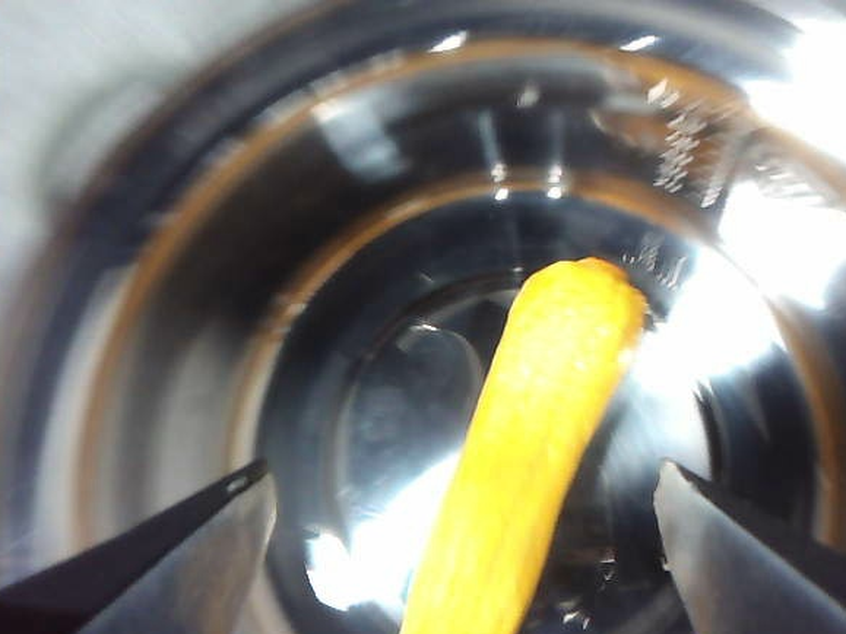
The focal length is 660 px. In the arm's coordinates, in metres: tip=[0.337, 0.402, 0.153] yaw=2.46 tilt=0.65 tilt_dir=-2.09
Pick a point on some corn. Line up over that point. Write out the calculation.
Corn: at (526, 460)
Going straight down, the gripper lands at: (482, 487)
Gap right in the picture ≈ 0.011 m
Gap up in the picture ≈ 0.007 m
Picture right, in the arm's axes = (cos(yaw), sin(yaw)) = (cos(2.46), sin(2.46)) = (-0.777, 0.630)
Picture up, in the arm's axes = (-sin(yaw), cos(yaw)) = (-0.630, -0.777)
Move = gap right × picture right + gap up × picture up = 0.011 × (-0.777, 0.630) + 0.007 × (-0.630, -0.777) = (-0.013, 0.001) m
New position = tip + move = (0.337, 0.402) + (-0.013, 0.001) = (0.324, 0.403) m
Length of the move = √((-0.013)² + 0.001²) = 0.013 m
Lined up already (within 0.02 m)? 0.013 < 0.02, so yes
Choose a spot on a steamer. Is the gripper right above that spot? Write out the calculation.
Steamer: at (164, 367)
Going straight down, the gripper lands at: (482, 487)
Gap right in the picture ≈ -0.088 m
Gap up in the picture ≈ 0.032 m
Picture right, in the arm's axes = (cos(yaw), sin(yaw)) = (cos(2.46), sin(2.46)) = (-0.777, 0.630)
Picture up, in the arm's axes = (-sin(yaw), cos(yaw)) = (-0.630, -0.777)
Move = gap right × picture right + gap up × picture up = -0.088 × (-0.777, 0.630) + 0.032 × (-0.630, -0.777) = (0.048, -0.080) m
New position = tip + move = (0.337, 0.402) + (0.048, -0.080) = (0.385, 0.322) m
Length of the move = √(0.048² + (-0.080)²) = 0.093 m
Lined up (within 0.02 m)? 0.093 ≥ 0.02, so no
